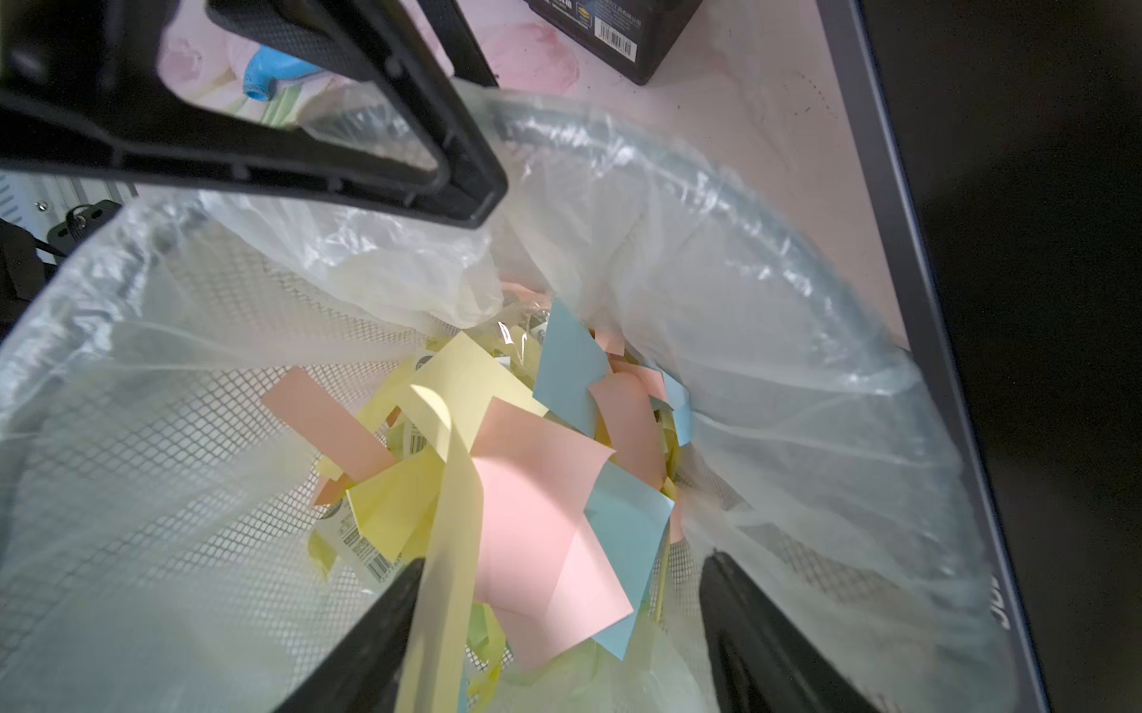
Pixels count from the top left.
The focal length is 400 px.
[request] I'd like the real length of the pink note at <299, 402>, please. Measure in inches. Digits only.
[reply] 2.2
